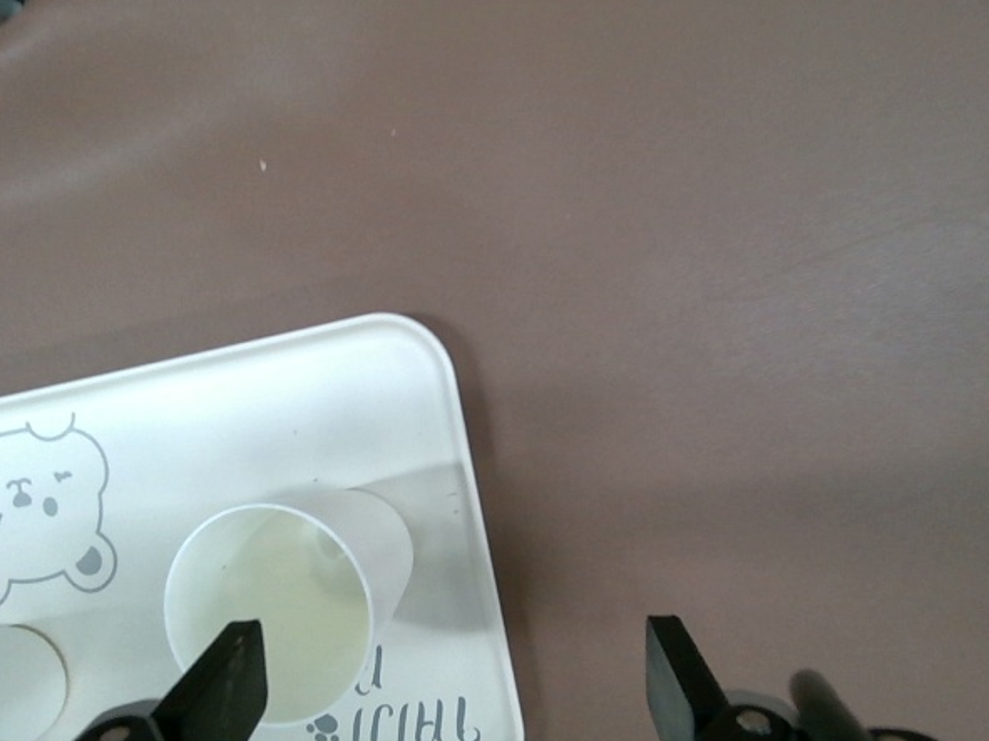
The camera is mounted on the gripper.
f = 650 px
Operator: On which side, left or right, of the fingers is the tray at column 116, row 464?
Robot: Left
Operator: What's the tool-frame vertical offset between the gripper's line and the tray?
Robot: Up by 0.6 centimetres
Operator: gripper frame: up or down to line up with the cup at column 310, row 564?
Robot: Down
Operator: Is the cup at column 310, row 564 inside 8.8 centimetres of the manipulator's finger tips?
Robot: No
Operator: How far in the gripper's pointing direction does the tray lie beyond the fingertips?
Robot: 15.8 centimetres
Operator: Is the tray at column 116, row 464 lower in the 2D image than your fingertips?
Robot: No
